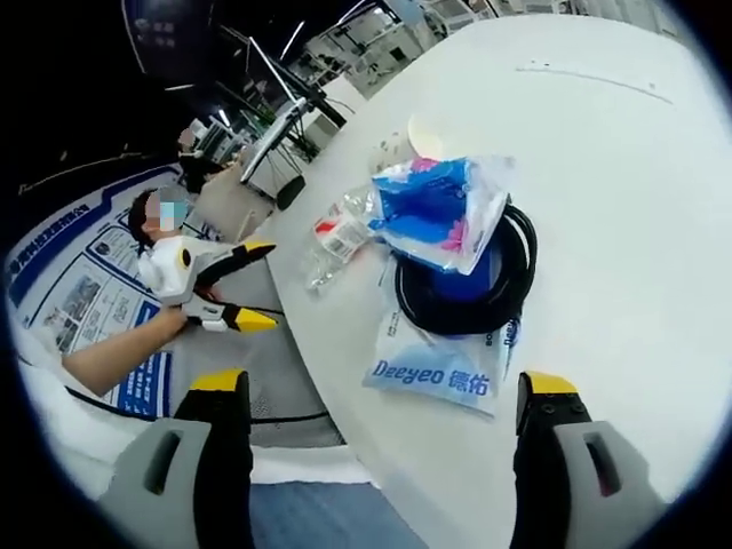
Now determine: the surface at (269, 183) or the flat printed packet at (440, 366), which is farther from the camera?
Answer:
The surface at (269, 183)
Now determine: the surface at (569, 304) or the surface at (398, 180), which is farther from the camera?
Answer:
The surface at (398, 180)
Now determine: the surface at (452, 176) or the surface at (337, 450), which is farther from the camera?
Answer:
The surface at (337, 450)
